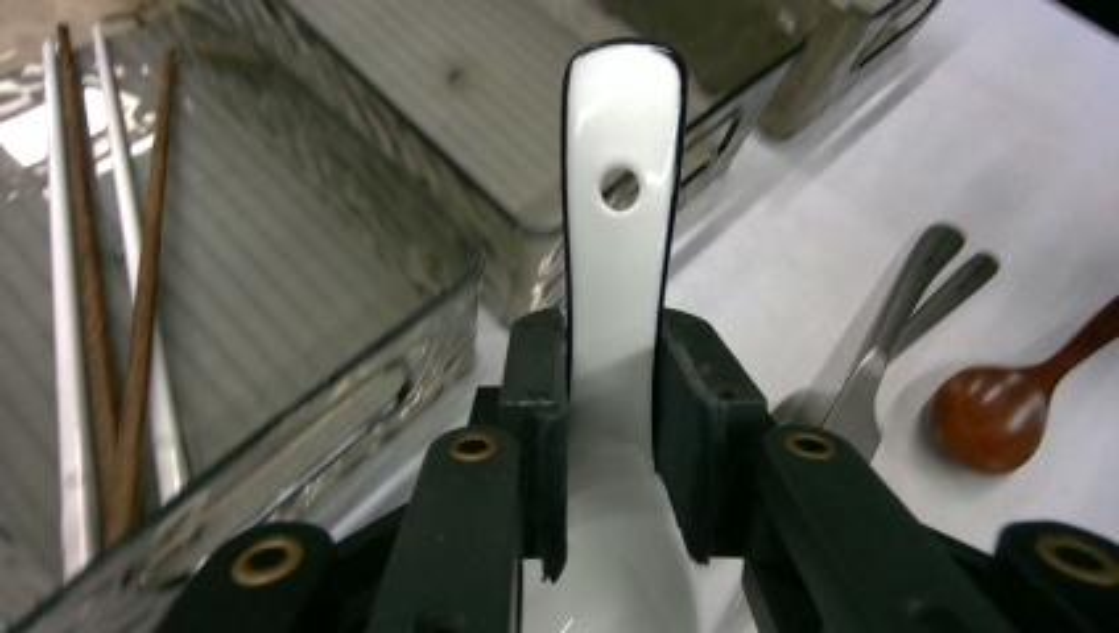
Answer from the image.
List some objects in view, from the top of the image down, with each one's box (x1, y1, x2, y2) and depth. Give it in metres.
1. clear plastic tray: [190, 0, 802, 322]; 0.292 m
2. clear plastic tray: [0, 11, 483, 630]; 0.230 m
3. silver metal chopstick: [92, 21, 190, 504]; 0.191 m
4. brown wooden chopstick: [58, 24, 119, 543]; 0.208 m
5. silver metal chopstick: [42, 37, 100, 578]; 0.173 m
6. brown wooden chopstick: [108, 50, 177, 541]; 0.209 m
7. brown wooden spoon: [932, 295, 1119, 475]; 0.229 m

